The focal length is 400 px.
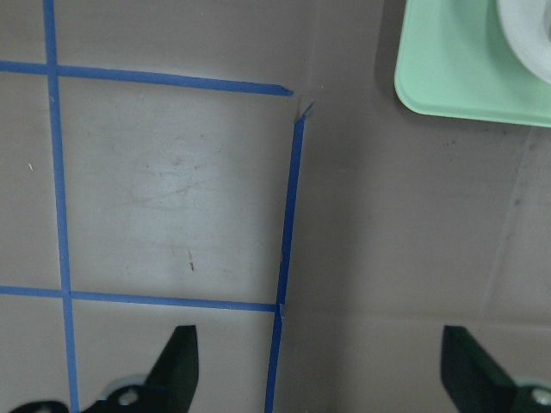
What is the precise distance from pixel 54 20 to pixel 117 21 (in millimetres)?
57

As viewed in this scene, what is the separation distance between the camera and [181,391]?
11.4 cm

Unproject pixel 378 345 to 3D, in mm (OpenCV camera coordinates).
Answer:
(114, 166, 480)

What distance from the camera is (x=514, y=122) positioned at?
1.321ft

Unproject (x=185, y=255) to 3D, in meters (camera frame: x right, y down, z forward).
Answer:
(-0.106, 0.054, 0.440)

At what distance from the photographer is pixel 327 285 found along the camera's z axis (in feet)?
1.493

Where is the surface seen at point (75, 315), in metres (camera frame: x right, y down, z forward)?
(-0.236, 0.124, 0.458)

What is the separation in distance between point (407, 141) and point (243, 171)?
17.1cm

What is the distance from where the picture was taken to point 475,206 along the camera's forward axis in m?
0.434

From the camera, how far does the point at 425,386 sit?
0.499m

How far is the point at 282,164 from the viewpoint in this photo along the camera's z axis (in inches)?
16.28

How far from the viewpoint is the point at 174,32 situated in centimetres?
37.4

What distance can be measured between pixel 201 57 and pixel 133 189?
0.151 meters

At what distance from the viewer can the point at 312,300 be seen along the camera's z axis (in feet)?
1.509

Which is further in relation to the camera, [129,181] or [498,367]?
[129,181]

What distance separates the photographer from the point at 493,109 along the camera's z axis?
403 millimetres

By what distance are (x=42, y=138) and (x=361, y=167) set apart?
1.054 feet

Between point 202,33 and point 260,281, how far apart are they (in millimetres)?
262

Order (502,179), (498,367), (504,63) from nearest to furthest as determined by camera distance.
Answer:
(498,367) < (504,63) < (502,179)

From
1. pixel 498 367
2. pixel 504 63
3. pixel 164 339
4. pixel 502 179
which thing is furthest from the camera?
pixel 164 339

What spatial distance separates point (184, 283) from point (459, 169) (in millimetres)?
321

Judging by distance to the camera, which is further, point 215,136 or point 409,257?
point 409,257
